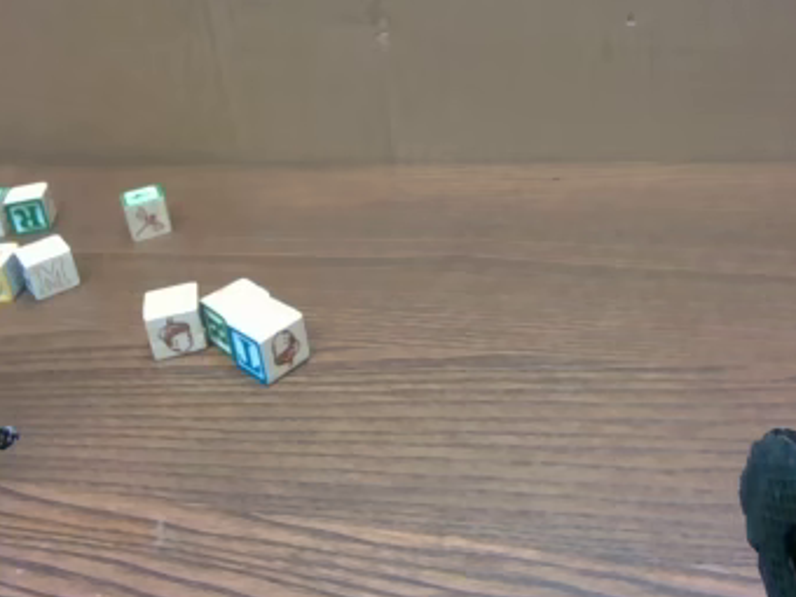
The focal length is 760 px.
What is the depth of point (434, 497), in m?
0.33
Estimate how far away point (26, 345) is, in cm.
46.6
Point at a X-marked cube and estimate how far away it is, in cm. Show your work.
Pixel: (169, 305)
Endpoints: (167, 289), (180, 351)
Span in pixels = √((180 − 167)² + (351 − 289)²) = 63 px
Real span ≈ 3.6 cm
Depth = focal length × real span ÷ span in pixels = 760 × 3.6 ÷ 63 = 43.4 cm
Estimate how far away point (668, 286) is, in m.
0.45
